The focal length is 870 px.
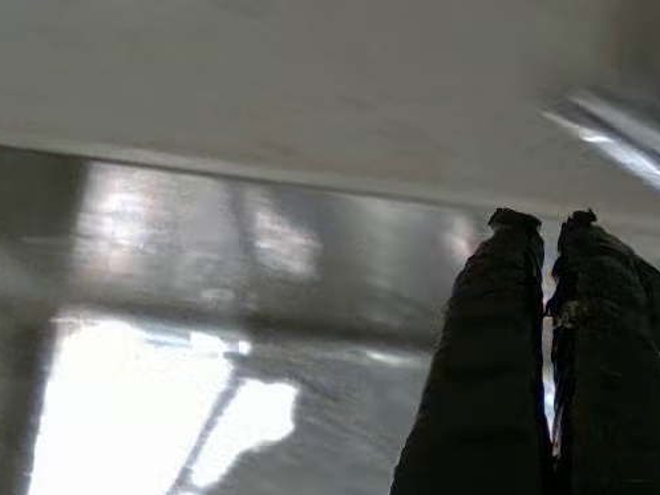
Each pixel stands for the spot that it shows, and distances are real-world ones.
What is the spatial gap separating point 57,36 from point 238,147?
0.208 feet

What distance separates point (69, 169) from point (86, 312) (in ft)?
0.57

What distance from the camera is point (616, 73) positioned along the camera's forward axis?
0.27 meters

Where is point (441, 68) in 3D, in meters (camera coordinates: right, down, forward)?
(0.036, -0.056, 0.273)

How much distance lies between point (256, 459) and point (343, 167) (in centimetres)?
22.0

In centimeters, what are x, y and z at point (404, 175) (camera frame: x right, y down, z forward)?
(2.4, -2.2, 26.9)

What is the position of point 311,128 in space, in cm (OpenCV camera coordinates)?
(-0.4, -3.6, 27.3)

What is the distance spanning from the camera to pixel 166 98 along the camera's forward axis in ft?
0.91

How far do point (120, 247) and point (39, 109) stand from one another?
0.10 meters

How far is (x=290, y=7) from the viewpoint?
279mm

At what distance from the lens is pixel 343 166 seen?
27.1 cm

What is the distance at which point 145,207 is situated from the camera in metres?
0.31

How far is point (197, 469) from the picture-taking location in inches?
17.33

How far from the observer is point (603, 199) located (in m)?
0.26

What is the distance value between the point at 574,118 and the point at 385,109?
0.06 metres

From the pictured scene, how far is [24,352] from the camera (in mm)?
436

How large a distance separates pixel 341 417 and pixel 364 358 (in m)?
0.03

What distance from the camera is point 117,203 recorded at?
0.31 m
